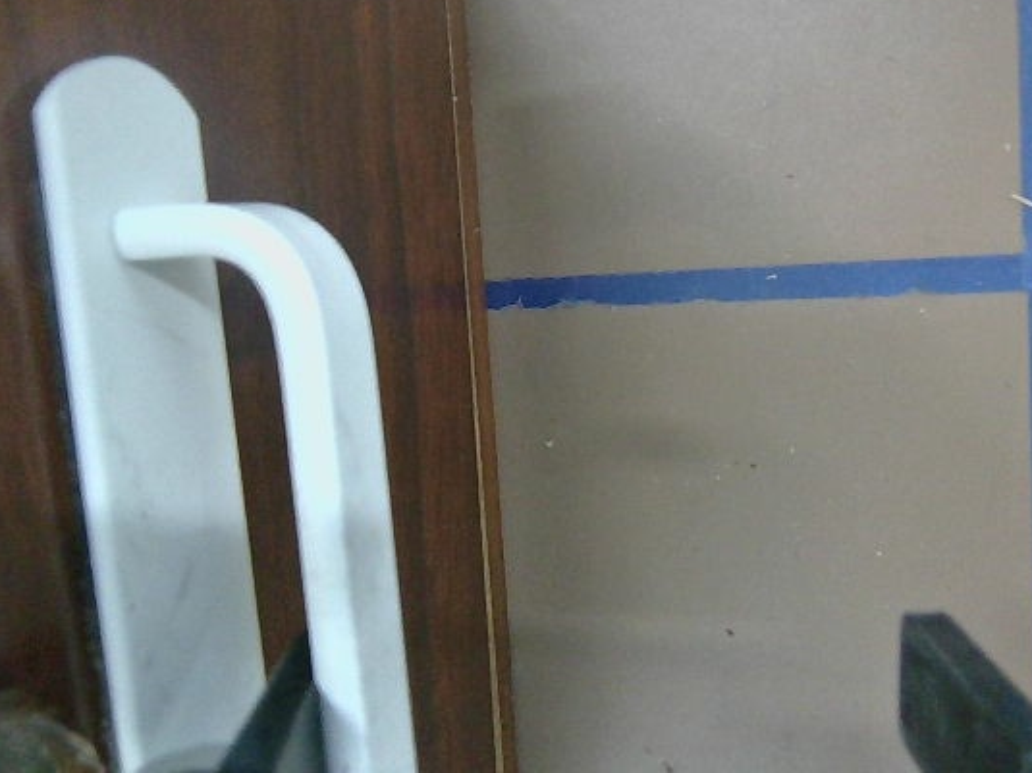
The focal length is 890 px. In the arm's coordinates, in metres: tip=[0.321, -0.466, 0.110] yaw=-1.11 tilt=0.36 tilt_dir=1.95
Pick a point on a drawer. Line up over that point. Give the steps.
Drawer: at (319, 39)
Spot straight below the gripper: (729, 480)
Error right in the image ≈ -0.077 m
Error up in the image ≈ 0.119 m
Image right, in the arm's axes = (cos(yaw), sin(yaw)) = (cos(-1.11), sin(-1.11)) = (0.445, -0.896)
Image up, in the arm's axes = (-sin(yaw), cos(yaw)) = (0.896, 0.445)
Move = error right × image right + error up × image up = -0.077 × (0.445, -0.896) + 0.119 × (0.896, 0.445) = (0.072, 0.122) m
New position = tip + move = (0.321, -0.466) + (0.072, 0.122) = (0.393, -0.344) m
Distance to move = √(0.072² + 0.122²) = 0.142 m
Already lined up (within 0.02 m)? 0.142 ≥ 0.02, so no
